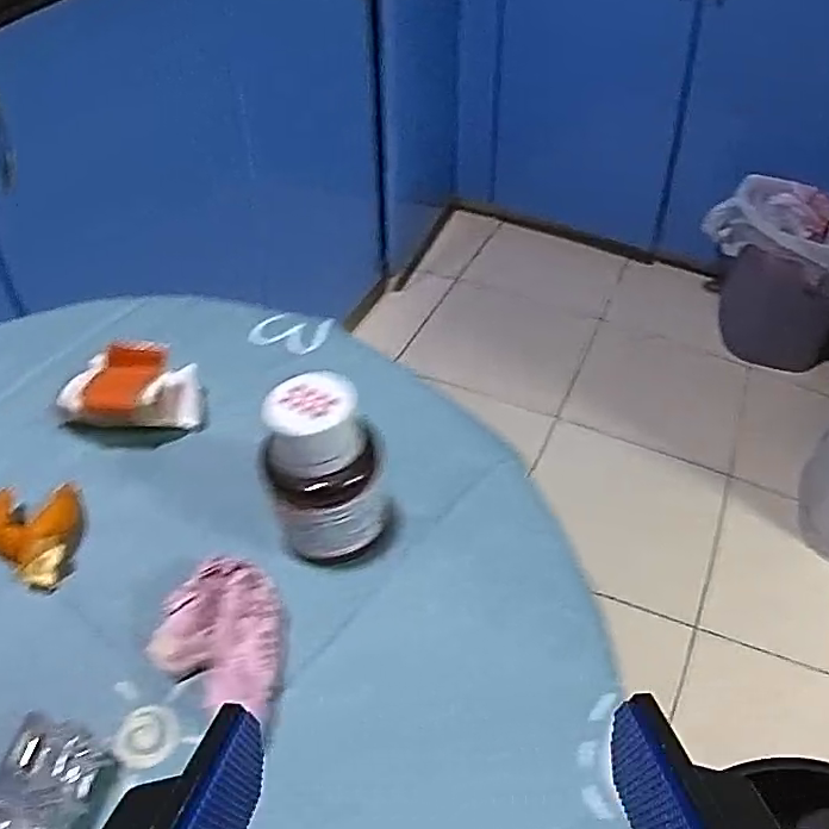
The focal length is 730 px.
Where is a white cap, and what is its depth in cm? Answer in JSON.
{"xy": [307, 417], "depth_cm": 23.8}
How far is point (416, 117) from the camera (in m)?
1.192
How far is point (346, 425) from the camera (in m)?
0.241
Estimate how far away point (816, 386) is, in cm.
124.9
